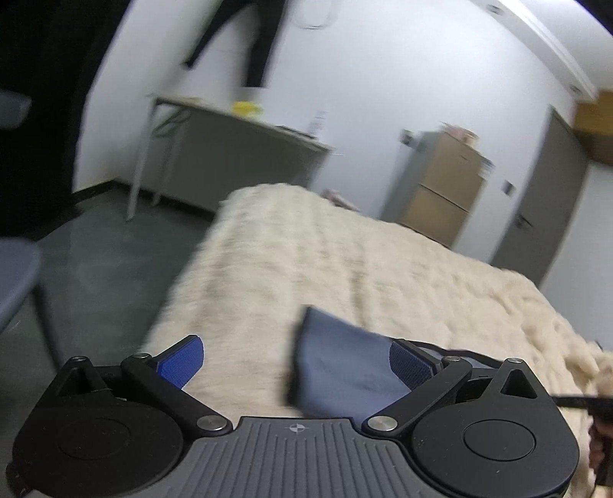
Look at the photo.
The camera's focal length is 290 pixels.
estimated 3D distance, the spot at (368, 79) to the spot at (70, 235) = 190 cm
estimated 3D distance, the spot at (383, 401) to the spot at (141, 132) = 204 cm
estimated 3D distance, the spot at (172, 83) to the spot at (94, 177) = 79 cm
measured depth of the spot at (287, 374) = 27 cm
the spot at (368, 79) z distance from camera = 143 cm
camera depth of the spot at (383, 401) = 26 cm
